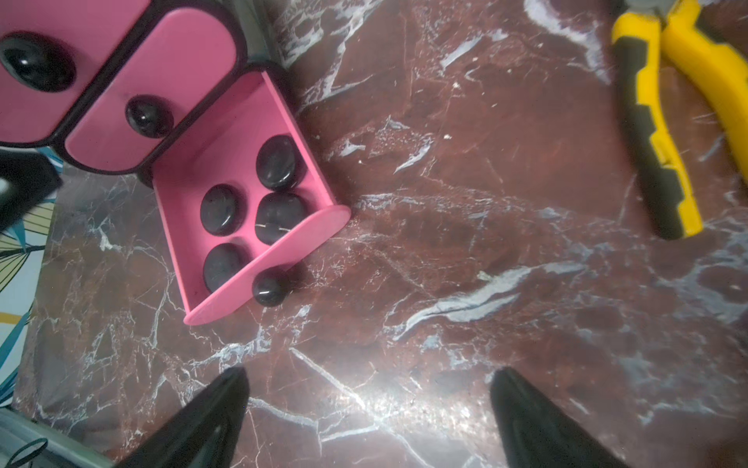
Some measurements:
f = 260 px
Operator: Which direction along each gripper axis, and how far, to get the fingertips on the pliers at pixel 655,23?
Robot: Right: 16.0 cm, up: 11.9 cm and forward: 11.8 cm
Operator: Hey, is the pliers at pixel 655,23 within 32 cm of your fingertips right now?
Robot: Yes
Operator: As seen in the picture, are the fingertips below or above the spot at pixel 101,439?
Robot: Above
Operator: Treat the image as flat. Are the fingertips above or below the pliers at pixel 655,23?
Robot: Below
